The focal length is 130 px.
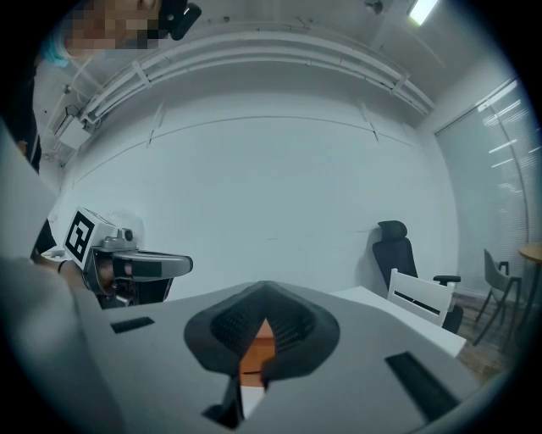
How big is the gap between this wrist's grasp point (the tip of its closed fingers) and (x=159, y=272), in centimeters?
13.5

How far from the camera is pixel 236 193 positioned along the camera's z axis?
2.932 feet

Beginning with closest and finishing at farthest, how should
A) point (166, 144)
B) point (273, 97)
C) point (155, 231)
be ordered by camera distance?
point (155, 231), point (166, 144), point (273, 97)

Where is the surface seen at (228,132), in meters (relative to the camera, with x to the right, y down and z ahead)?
(-0.369, -0.728, 0.955)

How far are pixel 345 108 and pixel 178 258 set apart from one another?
1.902m

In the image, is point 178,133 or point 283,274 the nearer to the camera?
point 283,274

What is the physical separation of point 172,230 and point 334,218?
125.3cm

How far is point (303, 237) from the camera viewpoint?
88.0 cm

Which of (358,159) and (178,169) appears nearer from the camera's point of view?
(178,169)

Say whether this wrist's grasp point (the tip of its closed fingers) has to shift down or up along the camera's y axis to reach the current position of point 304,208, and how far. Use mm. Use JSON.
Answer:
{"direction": "up", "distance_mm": 112}

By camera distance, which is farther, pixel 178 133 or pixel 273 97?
pixel 273 97

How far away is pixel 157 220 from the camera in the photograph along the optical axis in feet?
2.770

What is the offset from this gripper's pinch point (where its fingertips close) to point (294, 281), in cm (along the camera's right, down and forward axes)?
(17.1, 40.4, 73.0)

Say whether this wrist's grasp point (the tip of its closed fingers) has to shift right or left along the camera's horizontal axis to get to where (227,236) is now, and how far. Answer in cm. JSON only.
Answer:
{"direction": "left", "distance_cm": 29.6}

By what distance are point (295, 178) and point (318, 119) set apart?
2.355ft

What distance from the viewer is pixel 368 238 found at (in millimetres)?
909

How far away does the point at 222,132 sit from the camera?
0.953 metres

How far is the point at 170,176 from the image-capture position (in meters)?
0.889

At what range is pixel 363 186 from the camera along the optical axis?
962mm

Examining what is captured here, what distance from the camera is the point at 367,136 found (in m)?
1.048

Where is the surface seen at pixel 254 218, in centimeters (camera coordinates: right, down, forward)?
(-11.5, 0.8, 87.9)

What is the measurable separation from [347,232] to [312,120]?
41.97 inches

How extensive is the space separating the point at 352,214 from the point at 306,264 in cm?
55.0

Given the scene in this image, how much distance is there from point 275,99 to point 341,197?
1.182 metres

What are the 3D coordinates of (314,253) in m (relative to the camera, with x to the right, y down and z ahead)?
(0.312, 0.264, 0.870)

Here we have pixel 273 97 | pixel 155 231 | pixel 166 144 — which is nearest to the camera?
pixel 155 231

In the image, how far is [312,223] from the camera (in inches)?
35.30
